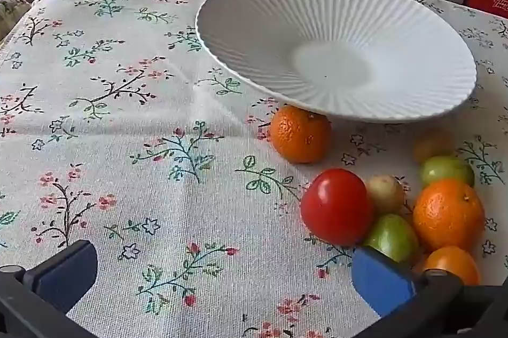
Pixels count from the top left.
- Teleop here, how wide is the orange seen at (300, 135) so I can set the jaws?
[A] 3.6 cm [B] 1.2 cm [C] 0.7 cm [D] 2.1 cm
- [A]
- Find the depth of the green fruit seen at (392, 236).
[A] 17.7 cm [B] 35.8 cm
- [A]
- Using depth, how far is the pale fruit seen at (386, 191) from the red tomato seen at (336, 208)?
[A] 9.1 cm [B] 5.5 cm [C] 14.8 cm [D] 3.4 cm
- [D]
